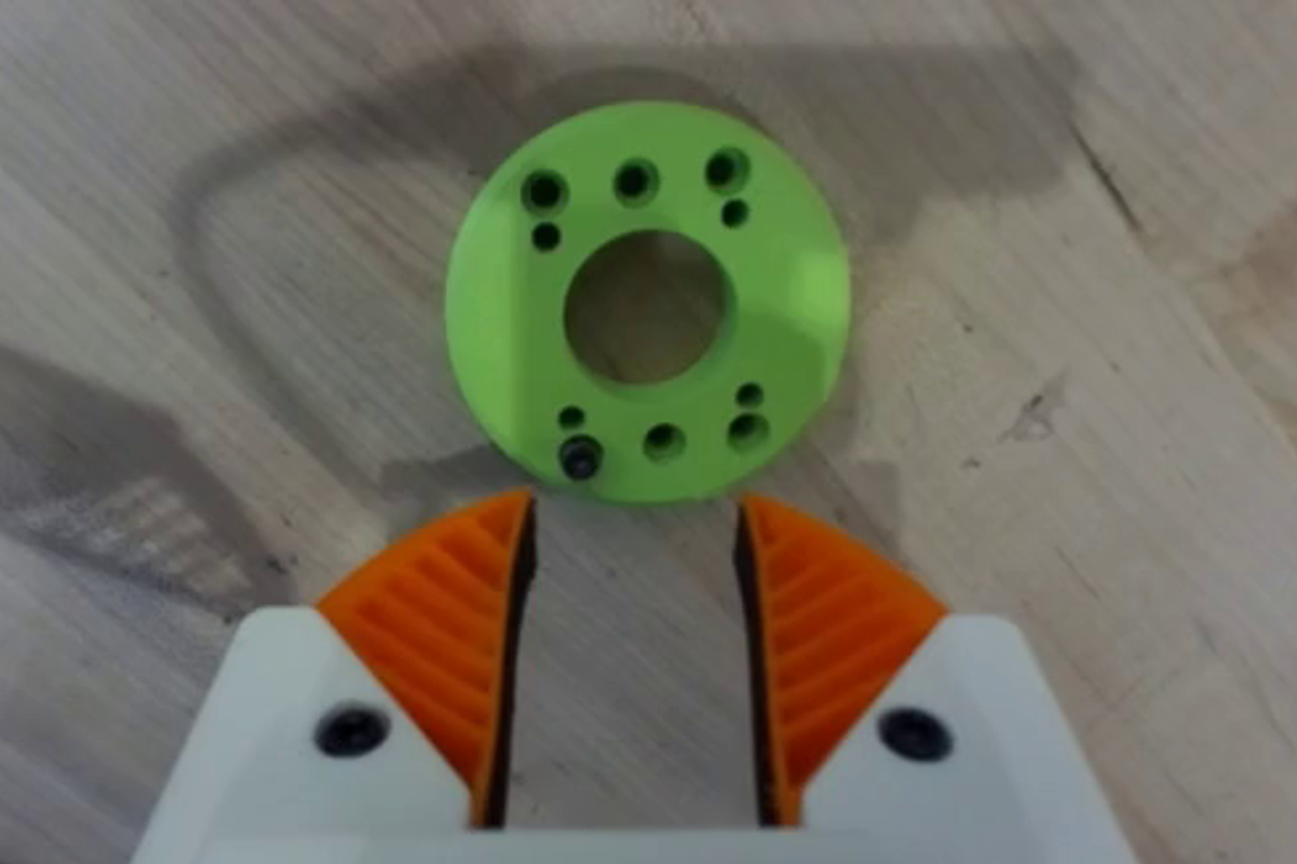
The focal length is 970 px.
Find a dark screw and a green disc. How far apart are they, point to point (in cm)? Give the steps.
Dark screw: at (582, 455), depth ≈ 21.9 cm
Green disc: at (777, 291), depth ≈ 20.9 cm
Gap in the image plane ≈ 5.5 cm
Depth gap = 21.9 − 20.9 = 1.0 cm
Straight-line distance = √(gap in the image plane² + depth gap²) = √(5.5² + 1.0²) = 5.6 cm
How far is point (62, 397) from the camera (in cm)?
22.6
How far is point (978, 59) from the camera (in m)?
0.215
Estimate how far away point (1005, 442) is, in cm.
24.6
